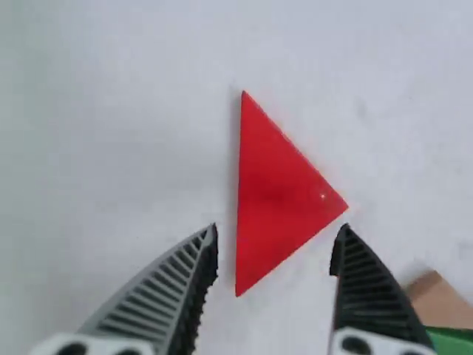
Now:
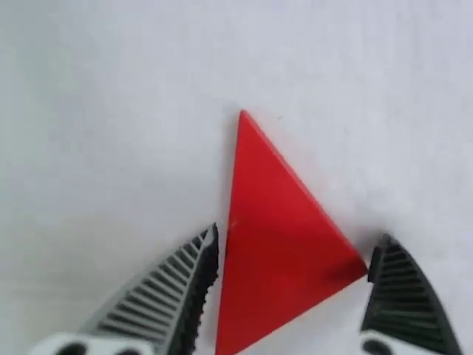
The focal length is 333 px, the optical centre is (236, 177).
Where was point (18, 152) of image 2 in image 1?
out of view
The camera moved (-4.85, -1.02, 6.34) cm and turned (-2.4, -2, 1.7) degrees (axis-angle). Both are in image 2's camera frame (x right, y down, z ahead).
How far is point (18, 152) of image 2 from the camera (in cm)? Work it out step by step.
Same point in image 1: out of view, so can't triangulate
Estimated depth: about 11.8 cm
